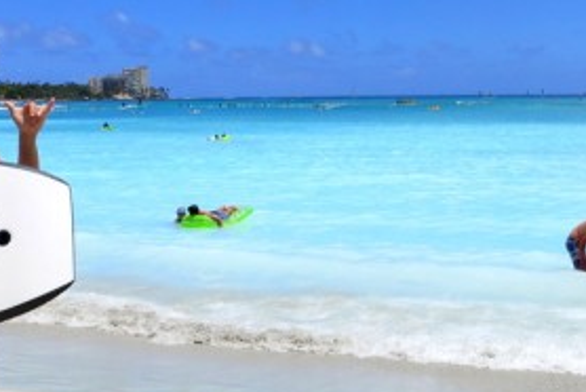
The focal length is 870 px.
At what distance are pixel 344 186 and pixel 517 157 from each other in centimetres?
1200

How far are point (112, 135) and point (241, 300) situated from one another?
43.4 m

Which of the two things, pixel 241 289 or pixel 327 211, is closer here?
pixel 241 289

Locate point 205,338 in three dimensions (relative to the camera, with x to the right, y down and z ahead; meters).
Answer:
(-0.79, 1.29, 7.96)

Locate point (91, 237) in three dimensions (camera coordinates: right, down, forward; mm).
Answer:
(-3313, 673, 14426)

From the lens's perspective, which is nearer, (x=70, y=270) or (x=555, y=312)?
(x=70, y=270)

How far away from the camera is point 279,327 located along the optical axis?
27.5 ft

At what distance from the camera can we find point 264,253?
12586mm

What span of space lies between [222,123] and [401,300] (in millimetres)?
64196

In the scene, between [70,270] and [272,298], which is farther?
[272,298]

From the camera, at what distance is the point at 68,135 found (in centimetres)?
5217

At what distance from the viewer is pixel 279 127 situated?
2431 inches

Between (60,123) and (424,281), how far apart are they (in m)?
71.0

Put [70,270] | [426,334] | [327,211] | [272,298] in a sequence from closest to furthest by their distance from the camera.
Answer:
[70,270]
[426,334]
[272,298]
[327,211]

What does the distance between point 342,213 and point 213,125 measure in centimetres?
5247

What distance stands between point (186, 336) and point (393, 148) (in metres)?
28.6

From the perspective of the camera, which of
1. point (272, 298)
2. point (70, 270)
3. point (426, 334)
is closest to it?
point (70, 270)

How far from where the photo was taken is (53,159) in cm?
3266

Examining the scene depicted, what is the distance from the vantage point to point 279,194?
65.4 ft

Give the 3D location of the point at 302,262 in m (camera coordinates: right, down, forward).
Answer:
(0.13, 0.90, 11.85)

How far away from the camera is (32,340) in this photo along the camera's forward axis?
314 inches

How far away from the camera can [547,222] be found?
15358 mm

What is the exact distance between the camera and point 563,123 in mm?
64031
